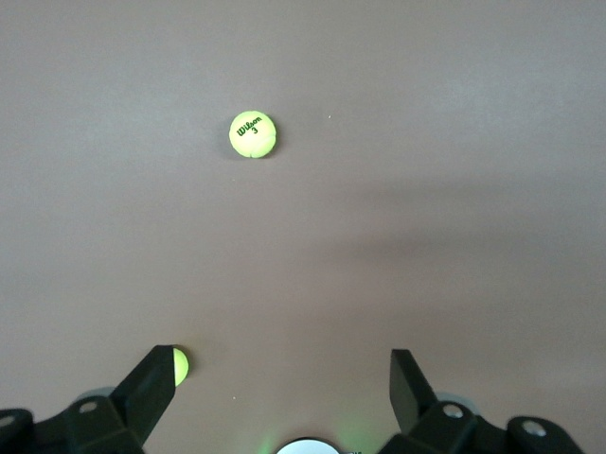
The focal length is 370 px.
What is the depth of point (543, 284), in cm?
65.7
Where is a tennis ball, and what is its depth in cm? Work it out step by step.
Location: (253, 130)
Endpoints: (229, 134), (276, 134)
Size in pixels = 276 - 229 = 47 px
Physical size ~ 6.7 cm
Distance from the camera = focal length * physical size / size in pixels = 370 * 6.7 / 47 = 52.7 cm
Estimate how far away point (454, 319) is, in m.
0.665
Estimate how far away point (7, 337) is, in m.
0.638
